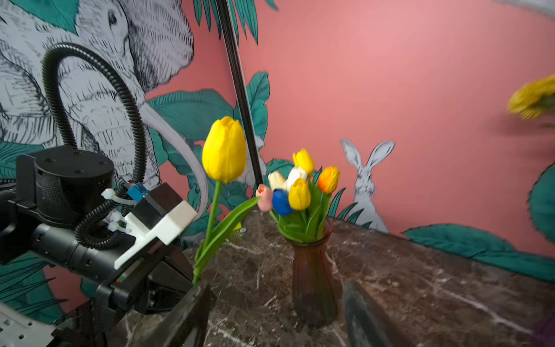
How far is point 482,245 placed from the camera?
508 millimetres

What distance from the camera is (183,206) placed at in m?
0.195

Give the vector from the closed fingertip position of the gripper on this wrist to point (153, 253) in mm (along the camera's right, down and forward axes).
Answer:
(-139, 29, 126)

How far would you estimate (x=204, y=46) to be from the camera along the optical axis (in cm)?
76.2

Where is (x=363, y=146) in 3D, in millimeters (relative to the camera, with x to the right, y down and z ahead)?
(289, -96, 631)

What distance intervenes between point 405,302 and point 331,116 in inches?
20.55

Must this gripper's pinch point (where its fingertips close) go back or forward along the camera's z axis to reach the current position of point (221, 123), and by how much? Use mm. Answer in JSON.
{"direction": "forward", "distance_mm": 49}

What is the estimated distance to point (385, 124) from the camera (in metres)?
0.569

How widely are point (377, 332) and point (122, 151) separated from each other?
2.522 ft

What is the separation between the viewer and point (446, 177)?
1.683 feet

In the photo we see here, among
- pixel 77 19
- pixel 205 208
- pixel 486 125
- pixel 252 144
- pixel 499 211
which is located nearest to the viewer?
pixel 486 125

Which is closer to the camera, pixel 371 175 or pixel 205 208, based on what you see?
pixel 371 175

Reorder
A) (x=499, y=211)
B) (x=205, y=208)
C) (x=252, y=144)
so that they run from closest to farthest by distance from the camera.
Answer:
(x=499, y=211) < (x=205, y=208) < (x=252, y=144)

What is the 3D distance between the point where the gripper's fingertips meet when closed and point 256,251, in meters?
0.610

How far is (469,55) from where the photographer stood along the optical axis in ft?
1.368

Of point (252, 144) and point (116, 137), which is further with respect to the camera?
point (252, 144)

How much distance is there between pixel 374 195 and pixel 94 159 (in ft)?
2.317

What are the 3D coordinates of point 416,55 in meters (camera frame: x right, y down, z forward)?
(0.345, -0.279, 0.473)

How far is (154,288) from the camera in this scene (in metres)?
0.204

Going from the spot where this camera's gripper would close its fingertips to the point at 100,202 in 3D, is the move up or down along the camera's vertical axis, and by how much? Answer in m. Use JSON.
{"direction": "up", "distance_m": 0.026}

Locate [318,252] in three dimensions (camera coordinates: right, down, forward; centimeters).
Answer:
(8.2, 13.3, 37.0)

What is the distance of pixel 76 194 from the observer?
0.617 feet

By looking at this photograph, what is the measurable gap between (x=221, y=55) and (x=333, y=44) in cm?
48.0

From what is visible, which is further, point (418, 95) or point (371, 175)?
point (371, 175)

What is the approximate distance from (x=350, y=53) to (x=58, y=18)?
769 mm

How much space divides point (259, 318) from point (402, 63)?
2.268 ft

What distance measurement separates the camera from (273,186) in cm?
38.1
